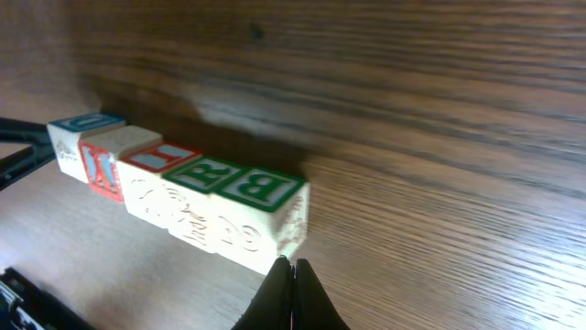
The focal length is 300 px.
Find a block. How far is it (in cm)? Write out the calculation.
Position in the image: (71, 128)
Edge pixels: (59, 166), (93, 113)
Apparent size = √((93 - 59)² + (166 - 113)²) = 63 px
True size ≈ 3.6 cm
Distance = focal length × true size / apparent size = 300 × 3.6 / 63 = 17.1 cm
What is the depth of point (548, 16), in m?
0.07
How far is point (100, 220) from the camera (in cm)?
24.8
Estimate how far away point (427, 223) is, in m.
0.11
